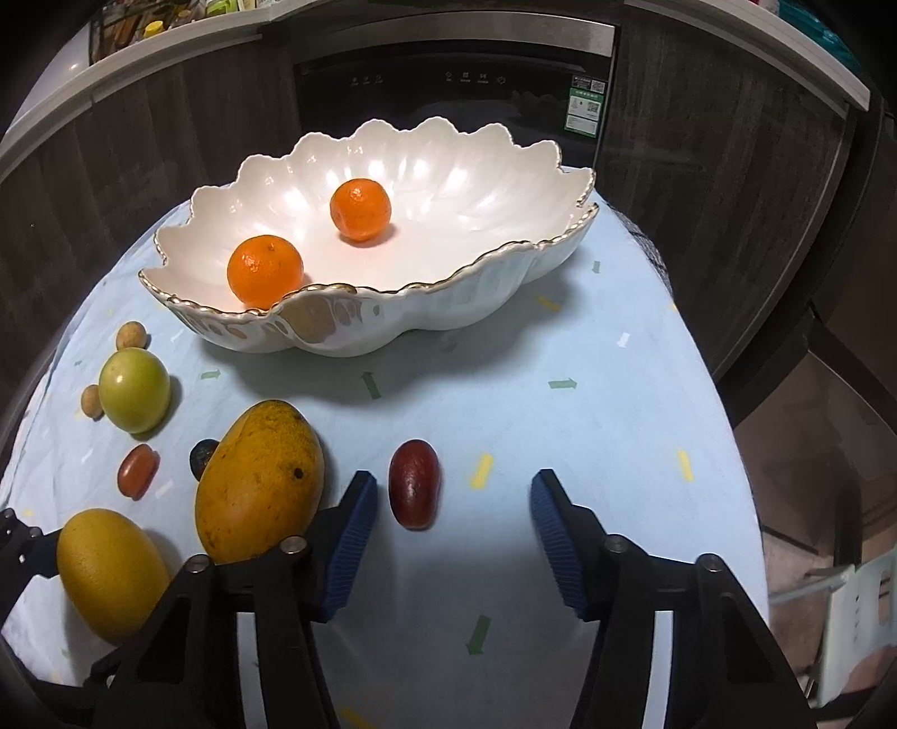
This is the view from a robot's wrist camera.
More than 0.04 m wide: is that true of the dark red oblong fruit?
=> No
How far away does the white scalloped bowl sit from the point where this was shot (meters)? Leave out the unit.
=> 0.119
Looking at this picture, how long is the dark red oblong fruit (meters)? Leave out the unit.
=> 0.034
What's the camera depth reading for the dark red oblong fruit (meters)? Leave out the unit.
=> 0.116
